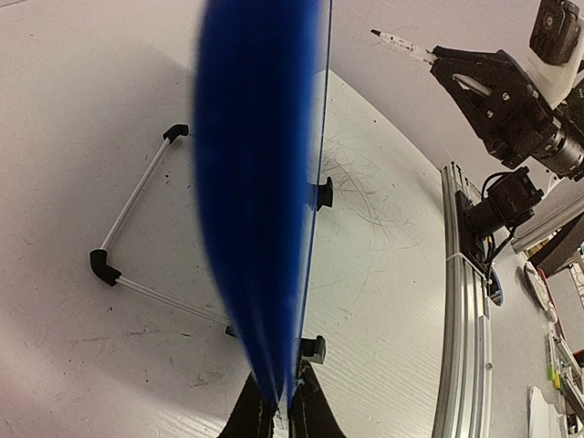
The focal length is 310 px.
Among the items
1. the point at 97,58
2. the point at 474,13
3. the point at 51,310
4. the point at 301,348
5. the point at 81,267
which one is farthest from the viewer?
the point at 474,13

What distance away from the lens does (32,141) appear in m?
0.185

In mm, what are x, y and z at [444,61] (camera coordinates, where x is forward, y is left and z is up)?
(194, -121, 114)

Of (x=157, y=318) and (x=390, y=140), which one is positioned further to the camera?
(x=390, y=140)

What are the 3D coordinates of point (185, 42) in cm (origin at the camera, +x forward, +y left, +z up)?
(37.0, 13.6, 23.6)

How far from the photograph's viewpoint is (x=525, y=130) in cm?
19.0

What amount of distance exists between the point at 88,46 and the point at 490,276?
697mm

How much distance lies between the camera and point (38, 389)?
115mm

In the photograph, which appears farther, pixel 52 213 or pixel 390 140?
pixel 390 140

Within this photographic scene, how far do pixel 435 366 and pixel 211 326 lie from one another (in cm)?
25.6

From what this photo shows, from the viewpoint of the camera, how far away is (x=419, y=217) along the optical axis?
1.468ft

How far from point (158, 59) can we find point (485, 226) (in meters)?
0.572

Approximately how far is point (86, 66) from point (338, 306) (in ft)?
1.139

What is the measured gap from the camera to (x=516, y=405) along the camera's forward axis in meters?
0.337

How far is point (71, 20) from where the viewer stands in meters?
0.277

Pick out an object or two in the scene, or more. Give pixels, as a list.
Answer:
- wire stand (133, 197)

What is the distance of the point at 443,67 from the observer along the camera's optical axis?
0.198 m

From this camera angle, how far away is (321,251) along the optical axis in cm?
29.3
